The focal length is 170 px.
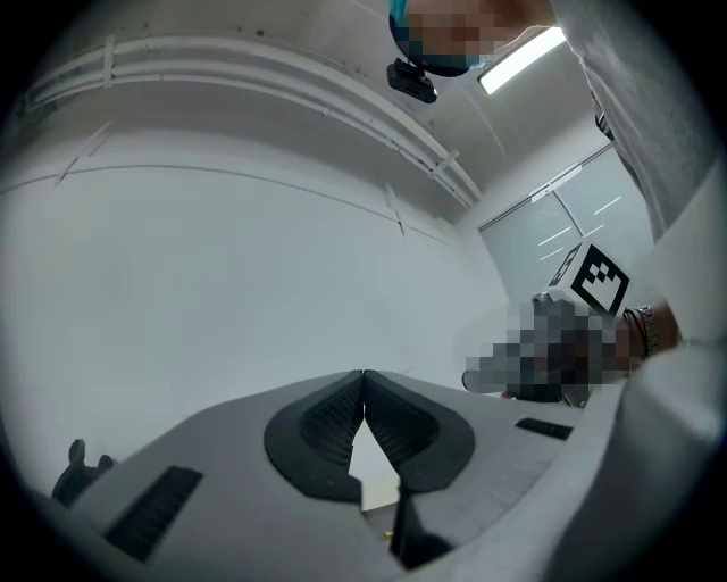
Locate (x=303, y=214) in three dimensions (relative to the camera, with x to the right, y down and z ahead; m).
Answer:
(-0.289, -0.385, 0.805)

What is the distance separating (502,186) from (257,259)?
2606 millimetres

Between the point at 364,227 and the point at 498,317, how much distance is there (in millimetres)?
1774

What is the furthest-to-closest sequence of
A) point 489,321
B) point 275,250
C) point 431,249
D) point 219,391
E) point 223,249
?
point 489,321, point 431,249, point 275,250, point 223,249, point 219,391

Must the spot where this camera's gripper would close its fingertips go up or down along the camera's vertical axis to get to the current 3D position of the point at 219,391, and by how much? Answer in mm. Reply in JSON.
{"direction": "down", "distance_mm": 255}

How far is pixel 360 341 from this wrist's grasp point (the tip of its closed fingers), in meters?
0.641

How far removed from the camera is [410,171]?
1.836 m

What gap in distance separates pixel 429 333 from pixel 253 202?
1194 millimetres

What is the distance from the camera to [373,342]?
76.0 cm

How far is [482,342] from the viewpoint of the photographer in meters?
1.386

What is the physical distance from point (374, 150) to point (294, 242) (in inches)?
63.87

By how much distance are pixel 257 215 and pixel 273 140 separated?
30.18 inches

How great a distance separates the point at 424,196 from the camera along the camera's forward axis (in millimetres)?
1872

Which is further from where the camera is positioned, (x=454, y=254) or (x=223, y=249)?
(x=454, y=254)

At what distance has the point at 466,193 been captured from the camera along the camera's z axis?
5.425 ft

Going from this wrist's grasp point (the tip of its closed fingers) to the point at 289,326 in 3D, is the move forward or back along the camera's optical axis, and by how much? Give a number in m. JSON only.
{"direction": "forward", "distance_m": 0.477}

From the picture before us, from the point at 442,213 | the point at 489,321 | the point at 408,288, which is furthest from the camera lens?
the point at 442,213

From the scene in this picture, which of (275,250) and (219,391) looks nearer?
(219,391)

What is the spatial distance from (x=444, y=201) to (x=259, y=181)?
7.672 ft

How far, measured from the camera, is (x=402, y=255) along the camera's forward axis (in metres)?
1.139

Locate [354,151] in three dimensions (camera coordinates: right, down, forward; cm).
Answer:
(-5.9, -138.4, 144.0)

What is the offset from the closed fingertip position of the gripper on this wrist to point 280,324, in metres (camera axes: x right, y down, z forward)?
(-0.297, 0.070, 0.463)

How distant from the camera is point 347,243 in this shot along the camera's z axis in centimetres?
89.2

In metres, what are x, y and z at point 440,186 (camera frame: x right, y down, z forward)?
(1.146, -1.493, 2.131)

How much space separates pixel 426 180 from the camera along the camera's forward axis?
6.542 feet

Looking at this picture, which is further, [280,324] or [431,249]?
[431,249]

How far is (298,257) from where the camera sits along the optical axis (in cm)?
70.7
